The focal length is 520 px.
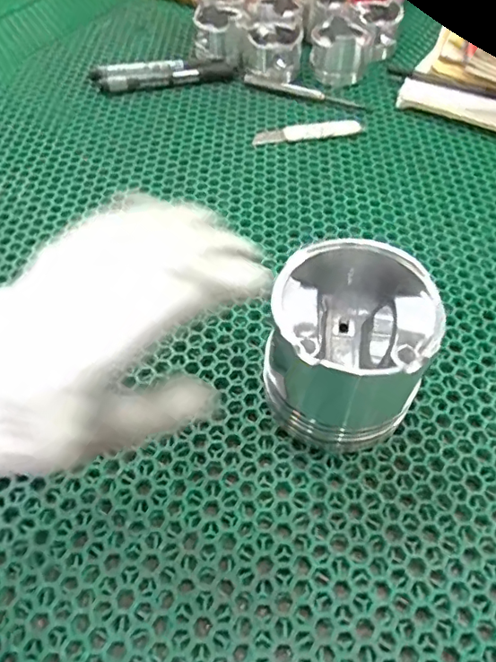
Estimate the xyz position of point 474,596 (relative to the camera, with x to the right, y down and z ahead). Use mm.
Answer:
(119, 140, 266)

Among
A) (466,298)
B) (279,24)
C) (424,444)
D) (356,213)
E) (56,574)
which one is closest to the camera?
(56,574)

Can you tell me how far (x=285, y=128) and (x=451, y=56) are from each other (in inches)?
8.34

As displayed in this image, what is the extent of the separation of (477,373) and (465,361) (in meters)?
0.012

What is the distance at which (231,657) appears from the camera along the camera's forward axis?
0.251 meters

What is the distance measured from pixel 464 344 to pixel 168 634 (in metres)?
0.267

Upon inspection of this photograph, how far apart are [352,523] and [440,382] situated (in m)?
0.118

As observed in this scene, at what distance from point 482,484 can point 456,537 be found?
0.038m

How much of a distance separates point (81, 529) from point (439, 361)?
0.255 metres

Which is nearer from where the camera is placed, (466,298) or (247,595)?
(247,595)

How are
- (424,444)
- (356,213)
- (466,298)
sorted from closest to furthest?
1. (424,444)
2. (466,298)
3. (356,213)

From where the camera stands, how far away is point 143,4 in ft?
2.315

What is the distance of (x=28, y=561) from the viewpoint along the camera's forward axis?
27.8 cm

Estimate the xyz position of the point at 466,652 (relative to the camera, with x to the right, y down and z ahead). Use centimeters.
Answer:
(10.9, 16.1, 25.1)

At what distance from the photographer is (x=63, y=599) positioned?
0.875 ft

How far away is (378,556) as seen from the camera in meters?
0.279

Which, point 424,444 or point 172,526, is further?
point 424,444

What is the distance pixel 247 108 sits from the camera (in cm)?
54.8

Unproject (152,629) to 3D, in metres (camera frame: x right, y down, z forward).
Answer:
(-0.049, 0.152, 0.259)

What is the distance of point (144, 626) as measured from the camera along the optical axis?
25.9 cm

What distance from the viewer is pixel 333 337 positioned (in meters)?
0.331

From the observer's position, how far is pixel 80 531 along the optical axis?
0.289 m

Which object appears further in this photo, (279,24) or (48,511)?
(279,24)
